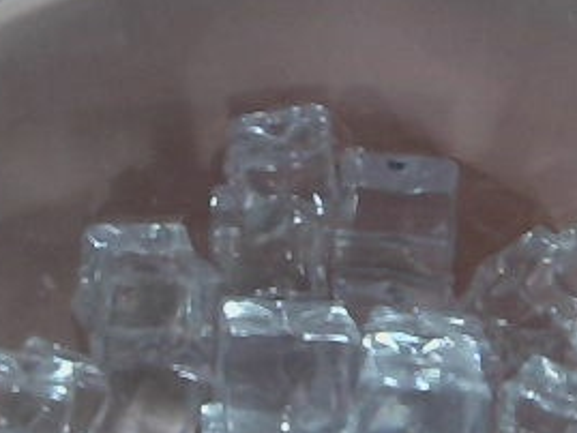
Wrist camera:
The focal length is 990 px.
viewer distance to the ice near [288, 354] = 178 mm.
the ice near [288, 354] grasp width = 25 mm.
